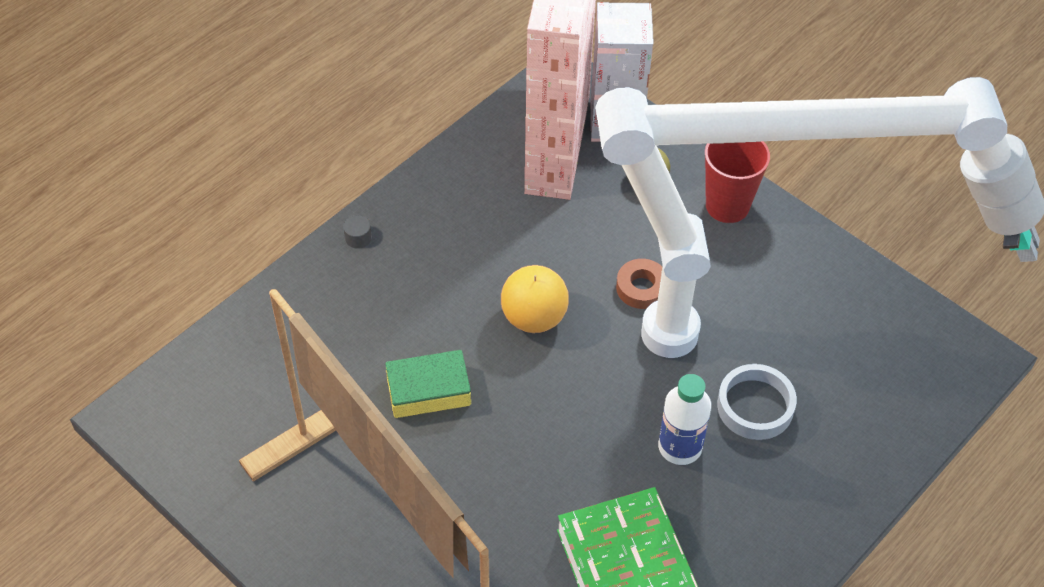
Guess how far the cup at 732,191 is from the lens.
A: 12.6 feet
B: 6.3 feet
C: 3.1 feet
Answer: B: 6.3 feet
i need the depth for the box at 556,93
A: 2.9 feet
B: 1.4 feet
C: 0.6 feet
D: 6.0 feet
Answer: D: 6.0 feet
How far is the bottle at 685,421 from me, looking through this camera?
A: 5.5 feet
B: 8.2 feet
C: 3.8 feet
Answer: A: 5.5 feet
The point at 560,301 is how far from the camera?
A: 3.6 feet
B: 6.0 feet
Answer: B: 6.0 feet
How far is the point at 926,334 from where the picture was taken?
A: 12.8 feet
B: 6.2 feet
Answer: B: 6.2 feet
At what distance from the camera does the point at 367,235 appear?
A: 0.8 feet
B: 6.3 feet
C: 1.6 feet
D: 3.2 feet
Answer: B: 6.3 feet
Tell me the distance between the camera and the point at 594,545.
A: 5.5 feet
B: 11.2 feet
C: 2.7 feet
D: 22.9 feet
Answer: A: 5.5 feet
